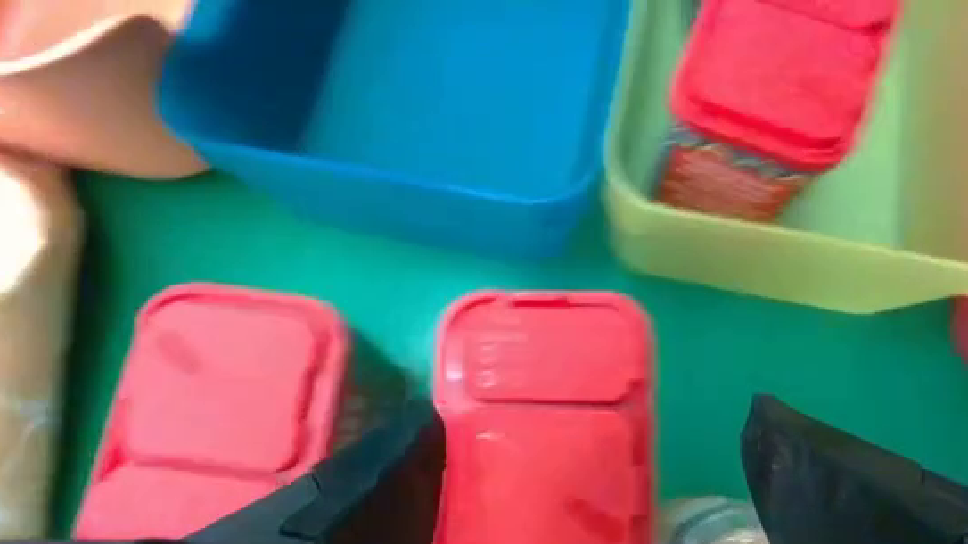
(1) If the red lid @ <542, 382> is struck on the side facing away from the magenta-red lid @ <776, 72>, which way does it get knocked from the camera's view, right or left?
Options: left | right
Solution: right
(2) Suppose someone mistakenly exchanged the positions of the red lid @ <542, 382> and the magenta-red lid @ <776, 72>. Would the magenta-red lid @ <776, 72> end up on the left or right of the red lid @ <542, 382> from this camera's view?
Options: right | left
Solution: left
